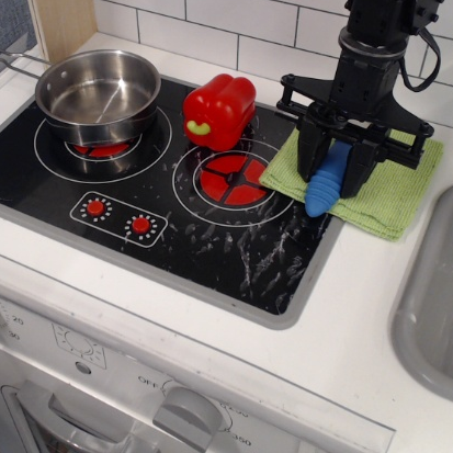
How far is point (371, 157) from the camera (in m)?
0.426
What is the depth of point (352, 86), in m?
0.412
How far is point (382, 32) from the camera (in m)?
0.383
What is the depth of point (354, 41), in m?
0.396
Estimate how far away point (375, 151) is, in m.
0.422
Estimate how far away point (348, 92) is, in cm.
41.5
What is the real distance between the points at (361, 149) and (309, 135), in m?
0.036
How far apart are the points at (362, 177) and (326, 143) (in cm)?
4.1
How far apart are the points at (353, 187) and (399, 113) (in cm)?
5.7
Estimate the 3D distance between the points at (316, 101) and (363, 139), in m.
0.042
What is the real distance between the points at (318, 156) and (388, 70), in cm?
8.0
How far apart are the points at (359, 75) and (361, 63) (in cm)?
0.8
